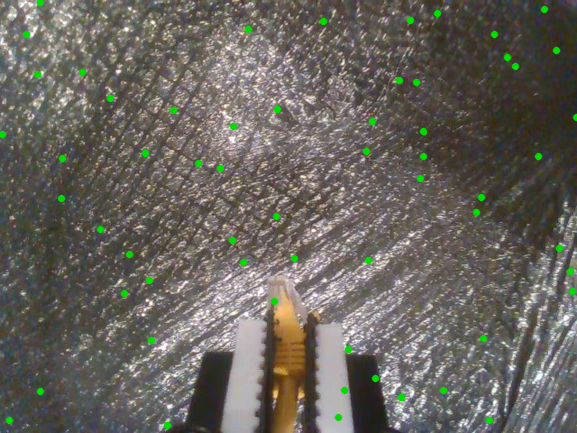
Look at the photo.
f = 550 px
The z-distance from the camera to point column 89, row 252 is 11 inches.
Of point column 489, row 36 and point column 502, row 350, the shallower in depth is point column 489, row 36.
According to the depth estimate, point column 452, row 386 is 13 inches from the camera.
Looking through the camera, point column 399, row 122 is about 11 inches away.
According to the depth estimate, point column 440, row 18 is 11 inches from the camera.
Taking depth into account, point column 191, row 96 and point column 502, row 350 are 9 inches apart.
